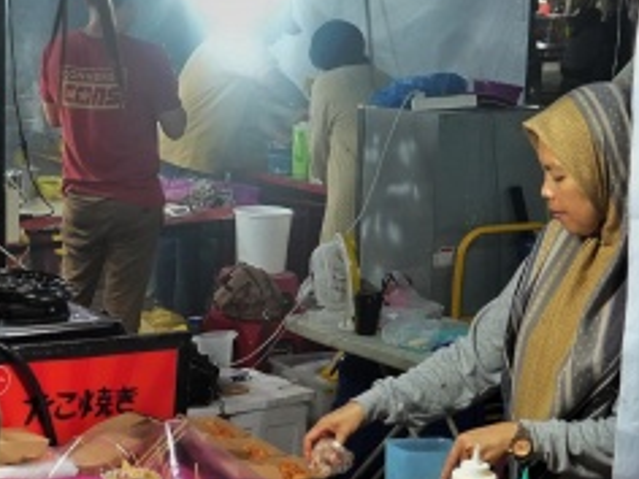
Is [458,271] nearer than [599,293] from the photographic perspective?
No

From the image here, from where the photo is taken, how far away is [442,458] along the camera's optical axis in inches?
138

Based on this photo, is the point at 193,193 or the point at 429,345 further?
the point at 193,193

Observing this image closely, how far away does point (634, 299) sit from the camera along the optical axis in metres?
2.69

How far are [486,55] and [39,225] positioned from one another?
4006 mm

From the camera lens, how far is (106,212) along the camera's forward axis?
761cm

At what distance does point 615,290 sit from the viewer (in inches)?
136

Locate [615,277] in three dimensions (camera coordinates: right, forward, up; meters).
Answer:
(0.70, 3.44, -0.09)

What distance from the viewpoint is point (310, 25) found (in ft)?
39.4

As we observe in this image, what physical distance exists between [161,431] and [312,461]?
525 millimetres

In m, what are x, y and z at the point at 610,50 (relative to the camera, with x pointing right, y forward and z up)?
(1.80, 9.07, 1.18)

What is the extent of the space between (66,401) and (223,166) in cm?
621

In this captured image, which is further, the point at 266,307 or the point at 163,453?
the point at 266,307

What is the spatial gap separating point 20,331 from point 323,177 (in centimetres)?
549

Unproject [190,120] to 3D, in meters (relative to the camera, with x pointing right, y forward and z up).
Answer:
(-0.95, 10.46, 0.88)

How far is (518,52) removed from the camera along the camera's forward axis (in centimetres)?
1069

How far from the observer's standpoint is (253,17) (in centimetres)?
1142

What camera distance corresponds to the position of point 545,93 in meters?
9.44

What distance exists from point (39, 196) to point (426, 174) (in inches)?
103

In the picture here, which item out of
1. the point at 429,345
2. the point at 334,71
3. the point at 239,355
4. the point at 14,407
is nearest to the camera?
the point at 14,407

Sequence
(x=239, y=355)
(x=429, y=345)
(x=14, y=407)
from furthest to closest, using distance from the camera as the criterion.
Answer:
(x=239, y=355) > (x=429, y=345) > (x=14, y=407)

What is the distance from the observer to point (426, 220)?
6.68m

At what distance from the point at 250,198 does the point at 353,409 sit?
645 centimetres
